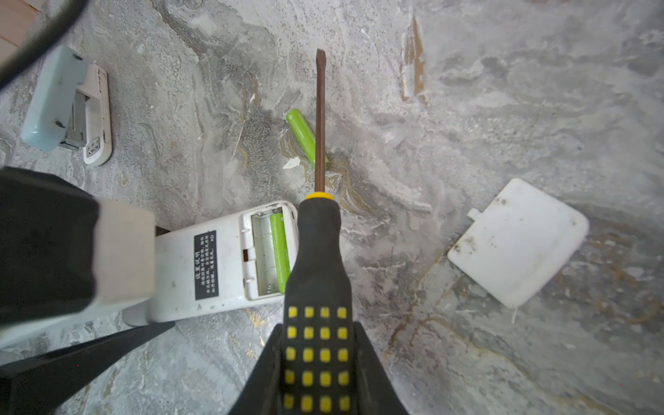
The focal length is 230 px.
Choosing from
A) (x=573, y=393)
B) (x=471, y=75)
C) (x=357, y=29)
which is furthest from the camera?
(x=357, y=29)

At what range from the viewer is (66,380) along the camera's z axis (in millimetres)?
102

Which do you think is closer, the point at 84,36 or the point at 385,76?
the point at 385,76

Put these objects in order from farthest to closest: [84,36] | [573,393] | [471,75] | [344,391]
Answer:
[84,36]
[471,75]
[573,393]
[344,391]

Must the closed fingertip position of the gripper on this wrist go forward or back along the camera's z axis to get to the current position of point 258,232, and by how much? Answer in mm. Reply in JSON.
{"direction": "forward", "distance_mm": 48}

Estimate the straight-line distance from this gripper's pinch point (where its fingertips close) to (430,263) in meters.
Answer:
0.069

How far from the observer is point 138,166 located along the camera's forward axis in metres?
0.207

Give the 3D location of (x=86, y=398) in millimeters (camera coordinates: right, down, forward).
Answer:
(-184, 148, 186)

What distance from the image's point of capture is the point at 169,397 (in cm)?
16.0

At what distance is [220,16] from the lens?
201mm

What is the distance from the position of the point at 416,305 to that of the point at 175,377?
0.545 feet

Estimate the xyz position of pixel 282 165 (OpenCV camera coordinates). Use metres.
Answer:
(-0.022, -0.024, 0.158)

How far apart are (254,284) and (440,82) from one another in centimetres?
15.1

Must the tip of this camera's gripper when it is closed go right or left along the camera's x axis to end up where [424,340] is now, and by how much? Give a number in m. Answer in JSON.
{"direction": "right", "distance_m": 0.055}

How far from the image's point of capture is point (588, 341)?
0.096m

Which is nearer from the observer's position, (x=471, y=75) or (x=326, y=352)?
(x=326, y=352)

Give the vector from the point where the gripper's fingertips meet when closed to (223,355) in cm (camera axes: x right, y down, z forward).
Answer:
(-5.9, 4.2, 5.6)

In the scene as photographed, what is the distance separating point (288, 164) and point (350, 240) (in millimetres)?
63

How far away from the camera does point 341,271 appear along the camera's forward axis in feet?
0.274

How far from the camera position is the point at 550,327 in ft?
0.330

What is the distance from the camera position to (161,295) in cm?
14.8

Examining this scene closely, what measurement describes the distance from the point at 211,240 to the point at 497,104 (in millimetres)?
175

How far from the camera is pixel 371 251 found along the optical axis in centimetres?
13.0

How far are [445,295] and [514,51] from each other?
0.124 m

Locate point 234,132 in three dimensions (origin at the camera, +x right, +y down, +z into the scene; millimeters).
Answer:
(-61, -50, 176)

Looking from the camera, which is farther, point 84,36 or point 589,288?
point 84,36

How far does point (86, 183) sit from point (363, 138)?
271mm
